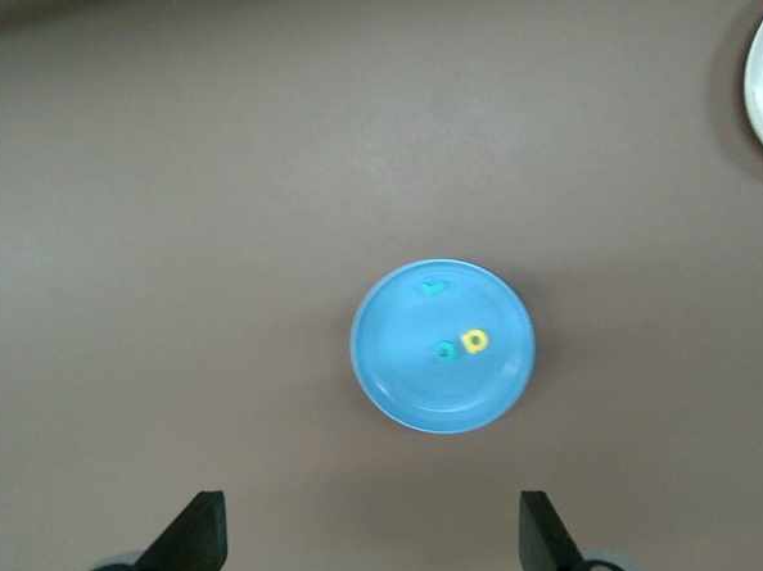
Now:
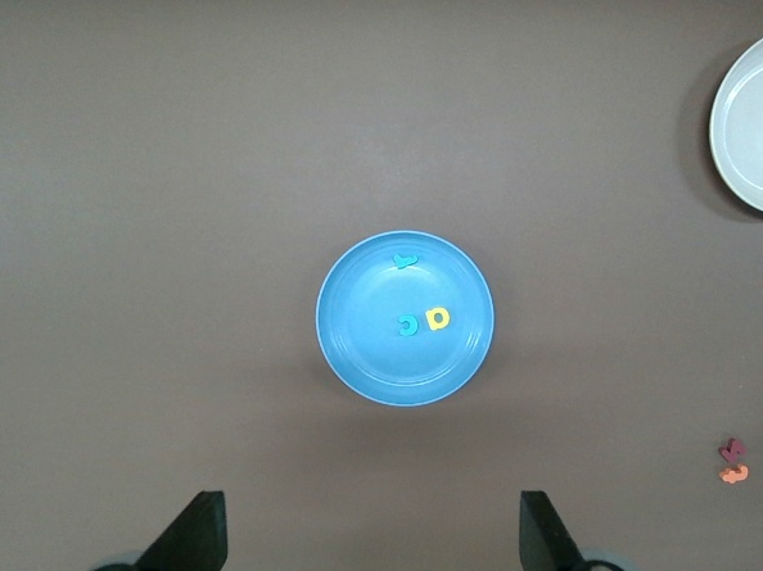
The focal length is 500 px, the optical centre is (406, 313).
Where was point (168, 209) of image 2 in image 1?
[193, 272]
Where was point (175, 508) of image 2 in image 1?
[251, 550]
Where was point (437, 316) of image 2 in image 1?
[474, 339]
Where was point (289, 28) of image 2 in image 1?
[277, 70]
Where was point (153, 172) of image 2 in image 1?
[172, 239]
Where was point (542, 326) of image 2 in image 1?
[585, 332]
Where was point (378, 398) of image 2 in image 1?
[426, 428]
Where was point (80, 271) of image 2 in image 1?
[123, 343]
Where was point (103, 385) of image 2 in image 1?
[164, 446]
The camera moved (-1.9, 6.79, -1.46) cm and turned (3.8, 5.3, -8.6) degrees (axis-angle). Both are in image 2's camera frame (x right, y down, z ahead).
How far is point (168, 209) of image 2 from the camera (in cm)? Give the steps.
In image 1: (193, 272)
Lens distortion: small
With the camera's turn undone = (193, 272) rotated by (-3.8, -5.3, 8.6) degrees = (144, 268)
Disparity in y = 268 − 209 = 59 px
Pixels from centre = 268 − 313 = -45 px
Depth = (focal length × move down − pixels from centre × move ahead) / disparity = (500 × 6.79 − (-45) × (-1.46)) / 59 = (3395 − 65.7) / 59 = 3329.3 / 59 = 56.4 cm
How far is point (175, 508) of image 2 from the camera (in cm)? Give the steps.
In image 1: (251, 550)
Lens distortion: small
With the camera's turn undone = (251, 550) rotated by (-3.8, -5.3, 8.6) degrees = (153, 570)
Disparity in y = 570 − 508 = 62 px
Pixels from centre = 570 − 313 = 257 px
Depth = (focal length × move down − pixels from centre × move ahead) / disparity = (500 × 6.79 − 257 × (-1.46)) / 62 = (3395 − (-375.22)) / 62 = 3770.22 / 62 = 60.8 cm
